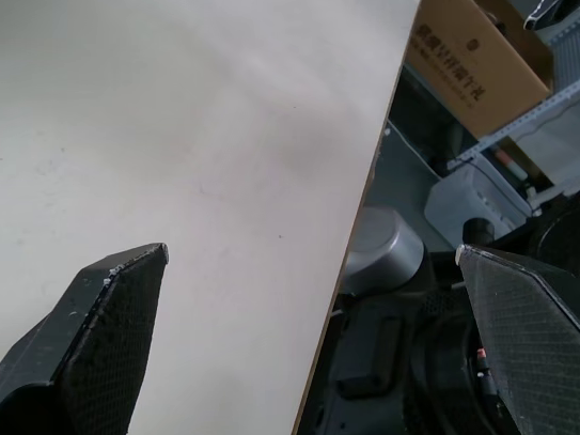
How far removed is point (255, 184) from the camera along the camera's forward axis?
0.18 meters

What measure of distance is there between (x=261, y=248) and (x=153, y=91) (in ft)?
0.25

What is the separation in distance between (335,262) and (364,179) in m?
0.06

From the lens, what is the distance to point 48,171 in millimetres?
134

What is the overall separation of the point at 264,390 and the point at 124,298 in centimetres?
8.5

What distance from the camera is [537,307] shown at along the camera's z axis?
0.240ft

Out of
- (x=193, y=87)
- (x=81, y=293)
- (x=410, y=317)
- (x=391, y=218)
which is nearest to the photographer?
(x=81, y=293)

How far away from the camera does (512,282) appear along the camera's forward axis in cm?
8.2

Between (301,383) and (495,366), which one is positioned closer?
(495,366)

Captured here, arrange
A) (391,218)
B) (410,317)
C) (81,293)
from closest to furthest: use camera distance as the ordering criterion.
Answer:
(81,293)
(410,317)
(391,218)

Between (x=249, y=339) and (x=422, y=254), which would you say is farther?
(x=422, y=254)

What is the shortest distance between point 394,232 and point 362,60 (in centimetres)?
15.1

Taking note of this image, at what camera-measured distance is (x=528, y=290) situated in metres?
0.08

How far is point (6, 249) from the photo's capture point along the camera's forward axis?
0.12m

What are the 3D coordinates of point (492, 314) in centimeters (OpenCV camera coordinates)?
(4.3, 2.1, 9.0)

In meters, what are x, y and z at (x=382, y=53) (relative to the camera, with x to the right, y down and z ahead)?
(0.063, -0.111, 0.289)

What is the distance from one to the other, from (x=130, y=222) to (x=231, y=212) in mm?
40

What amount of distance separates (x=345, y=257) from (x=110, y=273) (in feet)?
0.45

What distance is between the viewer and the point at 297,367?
155mm

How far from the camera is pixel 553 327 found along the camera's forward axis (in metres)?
0.07

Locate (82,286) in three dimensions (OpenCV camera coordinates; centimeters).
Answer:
(-3.5, 1.2, 6.9)

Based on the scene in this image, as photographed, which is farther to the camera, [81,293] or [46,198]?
[46,198]

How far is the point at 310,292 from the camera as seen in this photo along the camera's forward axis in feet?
0.57
